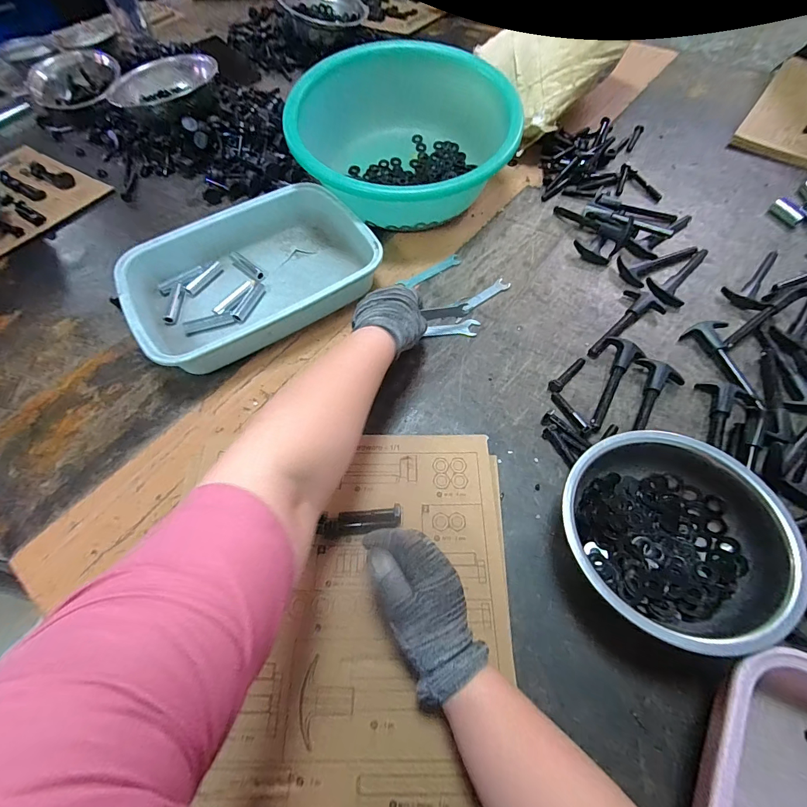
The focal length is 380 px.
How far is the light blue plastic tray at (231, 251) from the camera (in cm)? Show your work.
Edge pixels: (130, 332), (369, 229)
Real span ~ 35.9 cm
Apparent span = sqrt((369 - 130)**2 + (332 - 229)**2) = 260 px
Depth = focal length * real span / apparent span = 380 * 35.9 / 260 = 52.5 cm
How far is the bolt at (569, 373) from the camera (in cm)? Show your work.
Edge pixels: (548, 391), (586, 360)
Real span ~ 5.8 cm
Apparent span = sqrt((586 - 548)**2 + (391 - 360)**2) = 49 px
Depth = focal length * real span / apparent span = 380 * 5.8 / 49 = 45.0 cm
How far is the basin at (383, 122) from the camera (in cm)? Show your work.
Edge pixels: (282, 129), (523, 129)
Real span ~ 39.6 cm
Apparent span = 523 - 282 = 241 px
Depth = focal length * real span / apparent span = 380 * 39.6 / 241 = 62.4 cm
